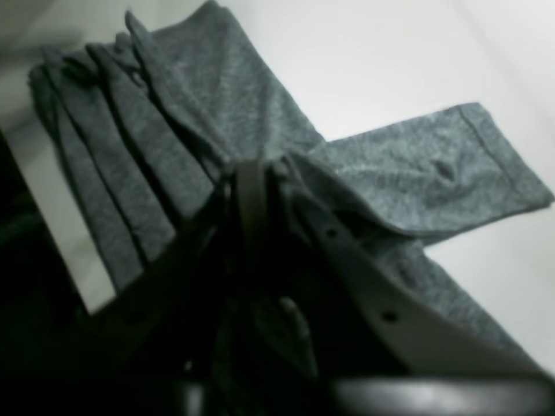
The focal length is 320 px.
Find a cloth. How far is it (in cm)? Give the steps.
Pixel: (165, 104)
Edges: (45, 125), (538, 208)
Size in the image = √((538 - 45)² + (208 - 125)²) = 500 px
Physical size ≈ 37.9 cm
Depth = focal length × physical size / size in the image = 320 × 37.9 / 500 = 24.3 cm
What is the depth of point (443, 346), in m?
0.051
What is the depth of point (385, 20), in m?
0.318
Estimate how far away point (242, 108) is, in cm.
26.0
